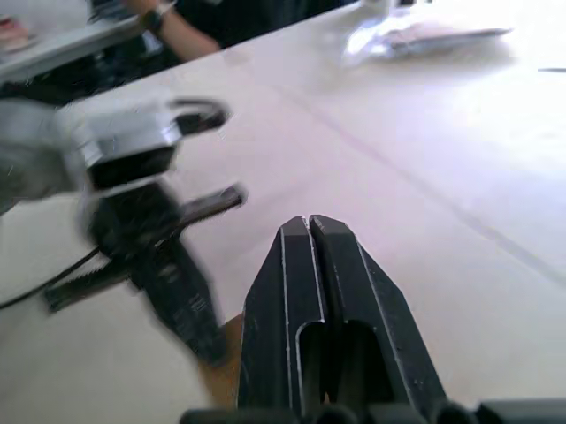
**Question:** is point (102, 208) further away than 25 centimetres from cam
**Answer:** No

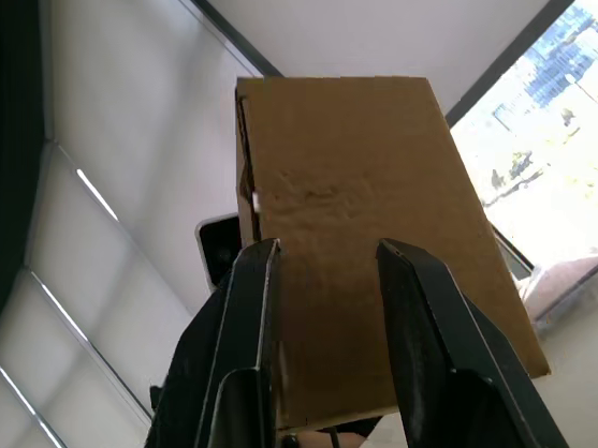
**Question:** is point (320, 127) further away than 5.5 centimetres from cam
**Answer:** Yes

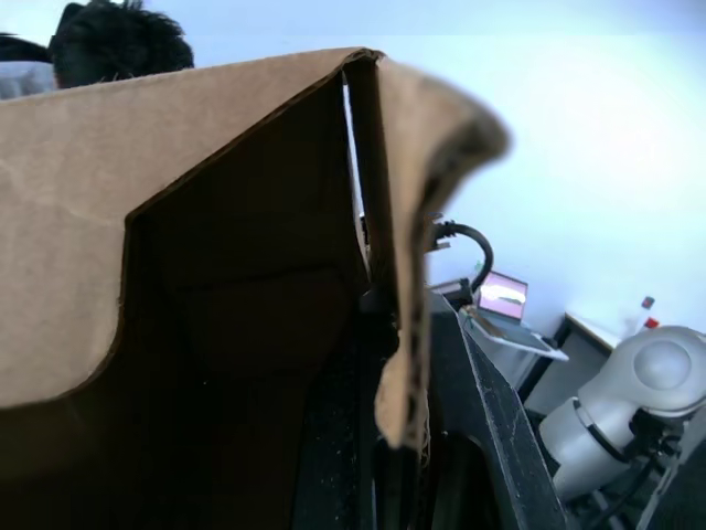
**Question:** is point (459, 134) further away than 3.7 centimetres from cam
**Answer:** Yes

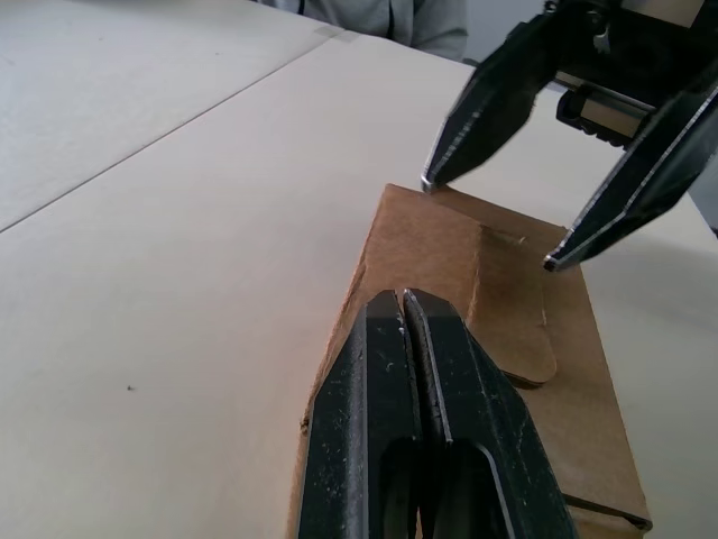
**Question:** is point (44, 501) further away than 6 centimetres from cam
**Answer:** Yes

